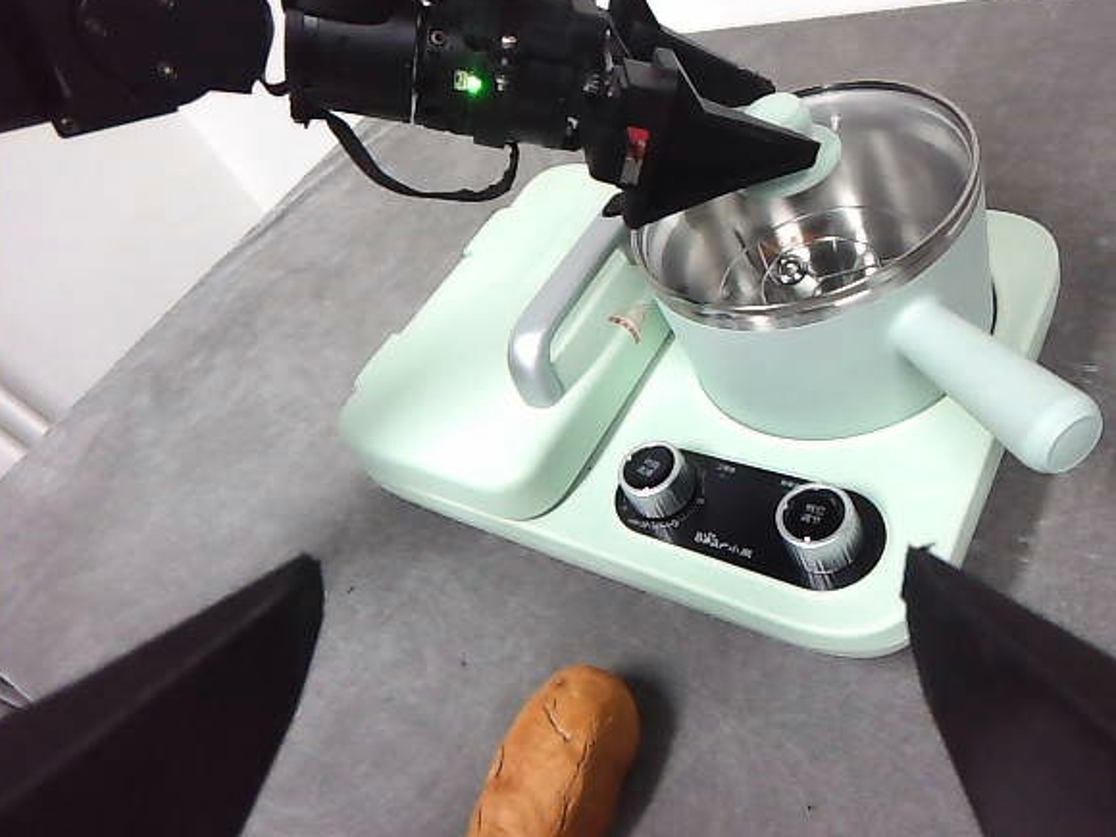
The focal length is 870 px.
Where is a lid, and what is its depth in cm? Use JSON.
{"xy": [757, 258], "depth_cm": 41.5}
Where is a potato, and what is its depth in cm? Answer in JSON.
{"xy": [564, 755], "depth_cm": 36.6}
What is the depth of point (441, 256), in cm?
76.5
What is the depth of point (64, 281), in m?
1.354
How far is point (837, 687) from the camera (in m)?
0.387
